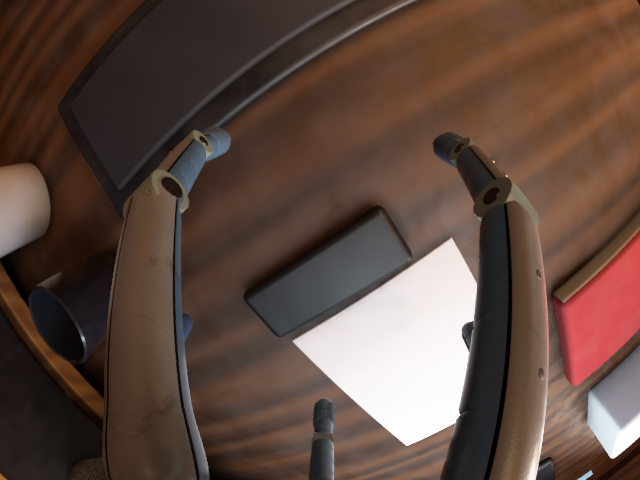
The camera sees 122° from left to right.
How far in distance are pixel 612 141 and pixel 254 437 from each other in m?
0.513

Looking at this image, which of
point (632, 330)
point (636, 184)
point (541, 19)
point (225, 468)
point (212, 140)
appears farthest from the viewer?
point (225, 468)

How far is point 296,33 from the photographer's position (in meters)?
0.166

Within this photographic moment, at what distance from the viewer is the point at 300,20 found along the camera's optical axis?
0.530ft

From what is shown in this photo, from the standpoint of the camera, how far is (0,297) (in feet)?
0.671

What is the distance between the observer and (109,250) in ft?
0.757

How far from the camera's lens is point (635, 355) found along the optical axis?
0.249 meters

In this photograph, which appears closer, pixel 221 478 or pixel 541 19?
pixel 541 19

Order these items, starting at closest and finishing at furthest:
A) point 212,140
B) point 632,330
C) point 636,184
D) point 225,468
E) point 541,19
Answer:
1. point 212,140
2. point 541,19
3. point 636,184
4. point 632,330
5. point 225,468

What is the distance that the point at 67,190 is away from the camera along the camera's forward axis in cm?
22.0

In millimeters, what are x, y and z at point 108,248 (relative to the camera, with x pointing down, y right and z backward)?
(8, -200, -236)

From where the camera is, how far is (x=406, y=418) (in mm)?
284

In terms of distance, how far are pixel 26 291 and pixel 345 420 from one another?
442mm

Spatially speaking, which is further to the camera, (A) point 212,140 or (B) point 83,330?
(B) point 83,330

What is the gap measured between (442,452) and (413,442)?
6.6 centimetres

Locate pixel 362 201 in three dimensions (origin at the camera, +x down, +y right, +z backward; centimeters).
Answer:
(-2.8, 3.1, -21.6)

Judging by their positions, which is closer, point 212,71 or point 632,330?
point 212,71

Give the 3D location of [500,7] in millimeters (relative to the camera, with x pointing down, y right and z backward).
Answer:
(-187, 145, -160)

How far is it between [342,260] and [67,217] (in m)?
0.273

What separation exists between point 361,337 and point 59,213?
0.324 metres

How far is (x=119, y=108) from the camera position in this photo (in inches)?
7.13

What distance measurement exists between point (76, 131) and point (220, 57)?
0.493 feet

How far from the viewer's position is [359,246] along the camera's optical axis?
0.211 meters
